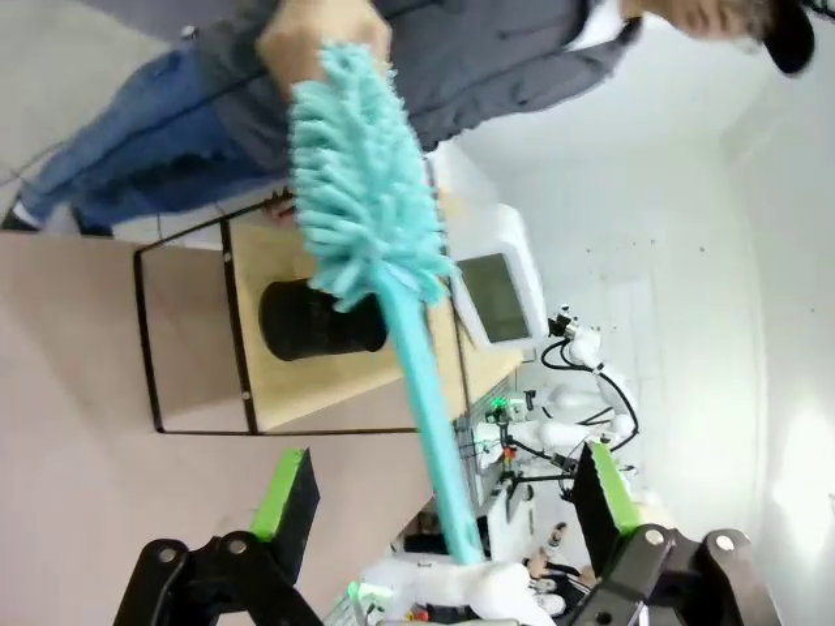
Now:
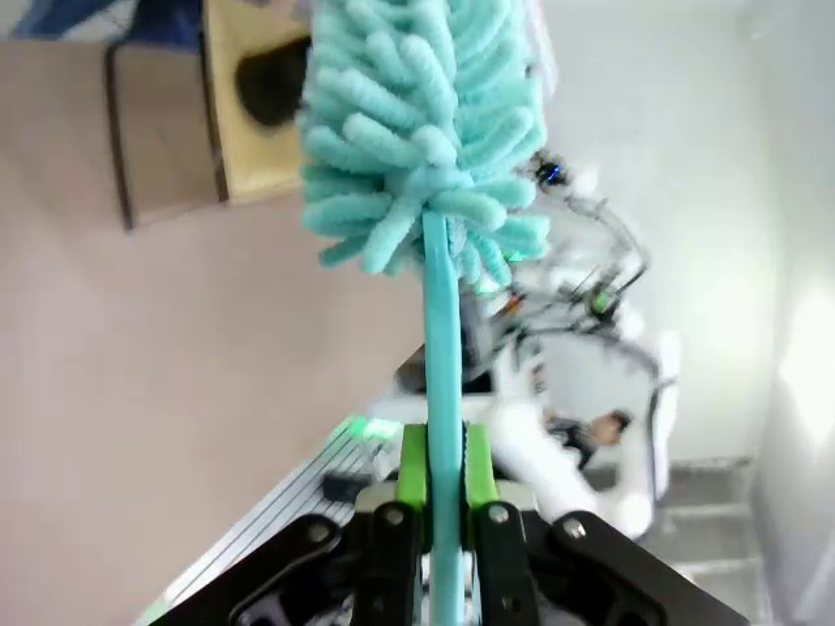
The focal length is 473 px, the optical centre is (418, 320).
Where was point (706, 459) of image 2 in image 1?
hidden
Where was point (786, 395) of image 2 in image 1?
[780, 517]
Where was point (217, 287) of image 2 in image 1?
[234, 478]
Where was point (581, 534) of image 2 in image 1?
on the gripper
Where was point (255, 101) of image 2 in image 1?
[275, 334]
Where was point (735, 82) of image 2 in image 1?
[721, 215]
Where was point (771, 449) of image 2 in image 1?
[768, 569]
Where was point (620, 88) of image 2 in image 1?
[610, 230]
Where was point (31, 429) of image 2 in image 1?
[71, 602]
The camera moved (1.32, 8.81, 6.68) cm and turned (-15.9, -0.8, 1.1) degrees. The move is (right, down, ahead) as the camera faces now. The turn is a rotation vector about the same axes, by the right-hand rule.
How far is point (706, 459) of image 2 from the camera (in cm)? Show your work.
Match in image 1: hidden, so can't triangulate
Estimated depth ≈ 332.2 cm
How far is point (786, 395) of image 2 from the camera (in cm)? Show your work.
Match in image 1: (780, 517)
Lens distortion: too large to triangulate
Estimated depth ≈ 249.1 cm
